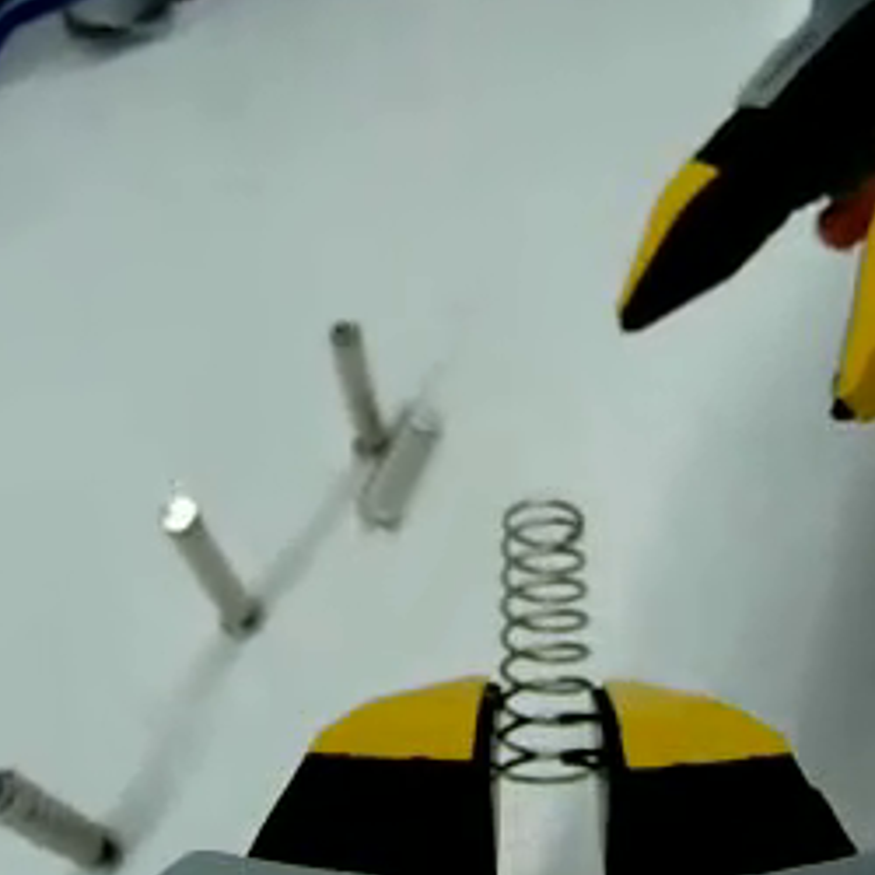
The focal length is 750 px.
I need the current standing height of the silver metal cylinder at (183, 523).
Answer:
Its top is 5.7 cm up.
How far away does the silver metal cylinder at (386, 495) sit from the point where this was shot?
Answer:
26.2 cm.
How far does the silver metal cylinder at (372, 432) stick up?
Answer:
It's 5.5 cm tall.
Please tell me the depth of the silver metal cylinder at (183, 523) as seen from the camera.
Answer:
18.8 cm from the camera.
